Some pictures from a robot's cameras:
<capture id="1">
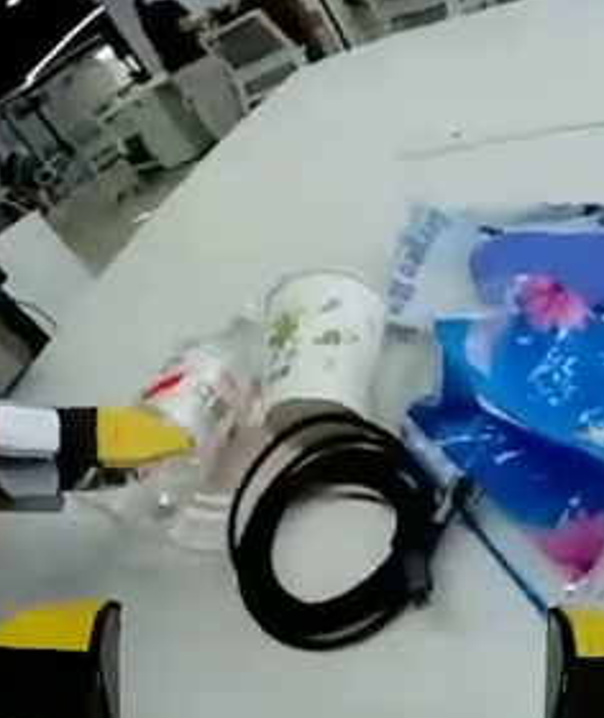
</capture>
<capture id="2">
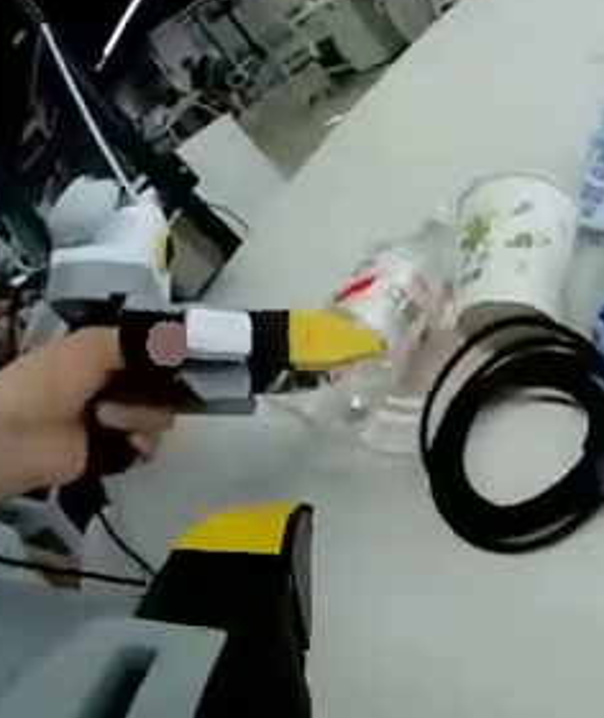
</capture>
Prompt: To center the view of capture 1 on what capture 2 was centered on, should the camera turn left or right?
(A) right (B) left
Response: B

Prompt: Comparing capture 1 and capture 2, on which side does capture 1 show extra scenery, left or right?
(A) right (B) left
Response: A

